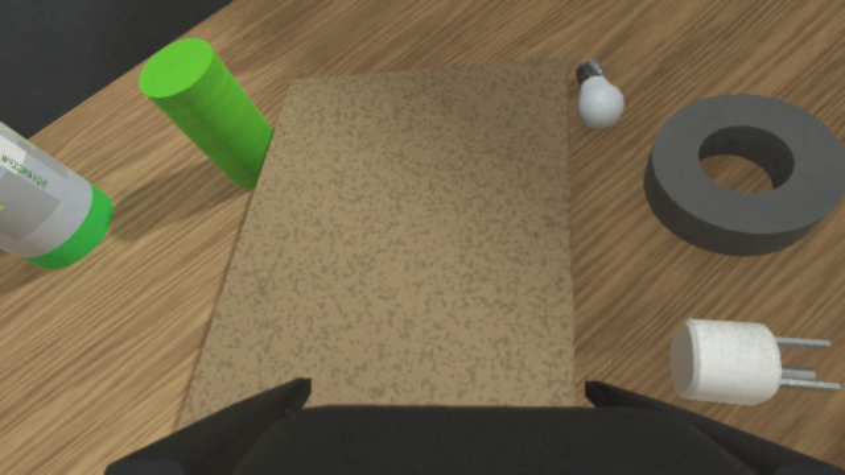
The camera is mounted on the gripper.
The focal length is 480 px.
tool tip to the charger at pixel column 738, row 363, distance please
a) 9 cm
b) 5 cm
c) 15 cm
d) 26 cm
Answer:
a)
What's the distance from my viewpoint to the roll of tape at pixel column 758, row 141?
a) 105 cm
b) 60 cm
c) 34 cm
d) 19 cm
Answer:
d)
Relative to where the hand is now, is the box at pixel column 405, row 246 left or right?
a) left
b) right
Answer:
a)
Robot, how far forward along the gripper's axis is the bulb at pixel column 597, row 96 from your fingertips? Measure in cm.
Answer:
5 cm
What's the distance from the claw tips to the point at column 93, row 211?
a) 2 cm
b) 22 cm
c) 5 cm
d) 11 cm
Answer:
b)
For alignment with the roll of tape at pixel column 758, row 141, how should the TCP move across and up or down in its own frame?
a) 13 cm right and 9 cm up
b) 13 cm left and 9 cm up
c) 13 cm right and 9 cm down
d) 13 cm left and 9 cm down
Answer:
a)
